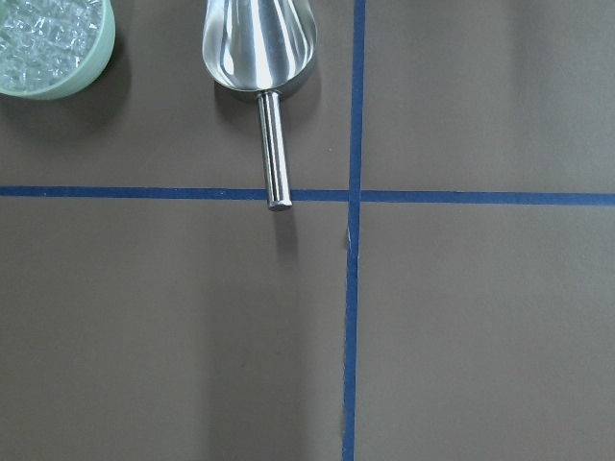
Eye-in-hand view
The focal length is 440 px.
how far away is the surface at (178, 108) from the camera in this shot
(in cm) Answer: 41.0
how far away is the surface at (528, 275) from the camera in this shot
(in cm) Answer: 37.4
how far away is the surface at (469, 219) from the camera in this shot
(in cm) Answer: 38.1
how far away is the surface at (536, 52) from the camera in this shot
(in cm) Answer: 38.6
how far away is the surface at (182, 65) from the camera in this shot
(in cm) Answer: 41.3
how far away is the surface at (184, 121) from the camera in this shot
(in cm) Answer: 40.9
